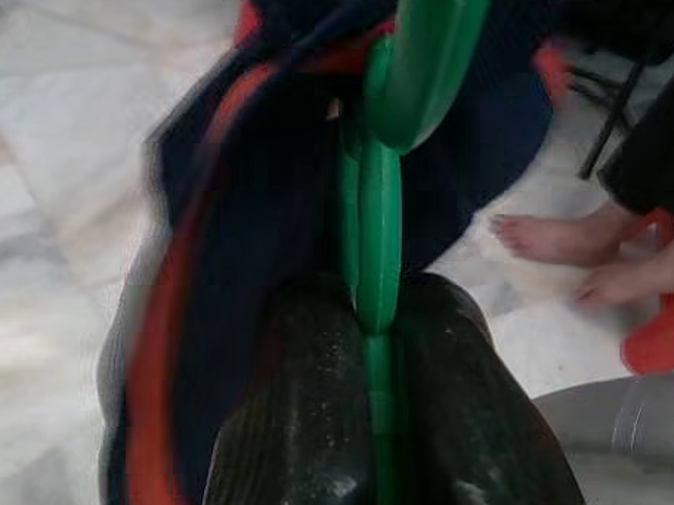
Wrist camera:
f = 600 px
Input: From this vantage point, how far off is the green stem at pixel (374,203)? A rough figure will do.
Output: 7 centimeters
Input: From this vantage point, how far off is the spot at (351,34)? A rough figure will do.
Output: 9 centimeters
Input: From this vantage point, how far off is the spot at (317,299)? A rough figure will do.
Output: 8 centimeters
Input: From this vantage point, how far off is the spot at (343,319)? A rough figure will do.
Output: 7 centimeters
Input: From this vantage point, how far off is the spot at (651,390)? A rough figure will do.
Output: 34 centimeters
